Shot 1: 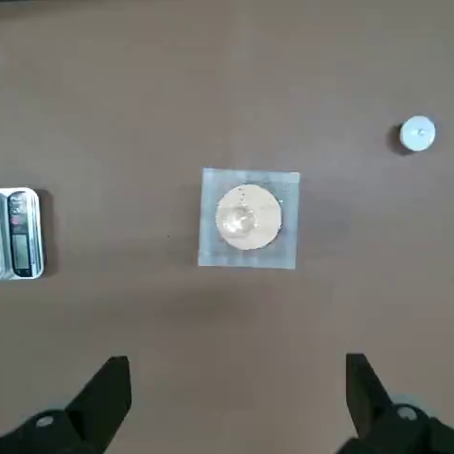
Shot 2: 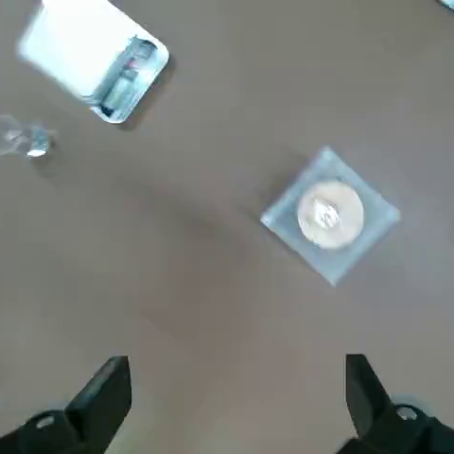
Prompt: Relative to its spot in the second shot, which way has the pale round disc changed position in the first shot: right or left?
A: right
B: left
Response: B

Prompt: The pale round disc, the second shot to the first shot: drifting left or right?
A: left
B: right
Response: A

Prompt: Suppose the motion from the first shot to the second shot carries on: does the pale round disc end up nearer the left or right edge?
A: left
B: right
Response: B

